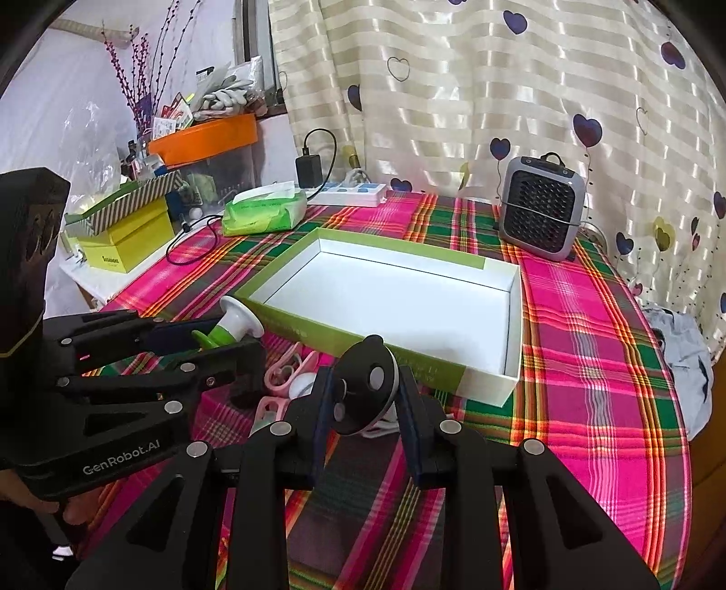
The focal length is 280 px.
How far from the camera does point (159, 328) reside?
0.126m

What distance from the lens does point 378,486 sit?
5.61 inches

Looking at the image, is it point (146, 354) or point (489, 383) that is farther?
point (146, 354)

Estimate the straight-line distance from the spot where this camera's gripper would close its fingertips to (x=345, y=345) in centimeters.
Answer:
7.8

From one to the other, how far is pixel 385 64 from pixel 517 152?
289 millimetres

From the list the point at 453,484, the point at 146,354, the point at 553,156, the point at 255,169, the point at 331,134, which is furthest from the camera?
the point at 255,169

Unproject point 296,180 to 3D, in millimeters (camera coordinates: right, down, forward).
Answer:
(-164, -310, 637)

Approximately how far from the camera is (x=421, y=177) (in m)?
0.525

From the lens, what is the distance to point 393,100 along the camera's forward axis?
416 millimetres

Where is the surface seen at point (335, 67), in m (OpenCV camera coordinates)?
(-0.052, -0.469, 0.405)

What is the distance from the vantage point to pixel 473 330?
236 millimetres

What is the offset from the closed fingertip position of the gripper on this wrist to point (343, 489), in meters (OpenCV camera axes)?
(-0.012, 0.075, 0.012)

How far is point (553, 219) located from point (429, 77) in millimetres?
341

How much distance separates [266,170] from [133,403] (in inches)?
27.91

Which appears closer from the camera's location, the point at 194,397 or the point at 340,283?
the point at 194,397

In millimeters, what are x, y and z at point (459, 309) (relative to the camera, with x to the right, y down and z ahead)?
(95, 5, 258)

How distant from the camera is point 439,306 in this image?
0.264 m

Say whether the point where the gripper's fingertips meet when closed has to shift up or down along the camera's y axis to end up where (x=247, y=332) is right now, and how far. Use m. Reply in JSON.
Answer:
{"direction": "up", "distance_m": 0.020}

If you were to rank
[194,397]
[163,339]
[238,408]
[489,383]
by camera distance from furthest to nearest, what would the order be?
[238,408]
[489,383]
[163,339]
[194,397]

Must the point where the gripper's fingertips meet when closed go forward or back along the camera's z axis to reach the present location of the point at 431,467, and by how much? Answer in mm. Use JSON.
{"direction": "back", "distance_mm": 63}

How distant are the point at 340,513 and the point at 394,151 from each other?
57.0 cm

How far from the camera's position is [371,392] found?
0.358ft

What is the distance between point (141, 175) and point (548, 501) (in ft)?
2.744

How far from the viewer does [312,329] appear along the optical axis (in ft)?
0.691

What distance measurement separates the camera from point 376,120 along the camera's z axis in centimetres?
45.6

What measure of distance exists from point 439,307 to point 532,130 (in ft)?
1.345

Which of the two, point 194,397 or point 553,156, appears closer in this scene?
point 194,397
